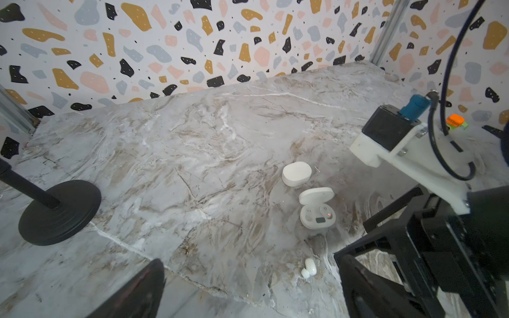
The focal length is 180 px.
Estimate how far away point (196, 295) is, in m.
0.252
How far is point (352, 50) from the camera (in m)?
0.696
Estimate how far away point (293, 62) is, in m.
0.653
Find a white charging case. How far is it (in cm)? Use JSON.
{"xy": [317, 213], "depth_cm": 30.9}
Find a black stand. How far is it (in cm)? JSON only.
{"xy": [62, 209], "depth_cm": 30.8}
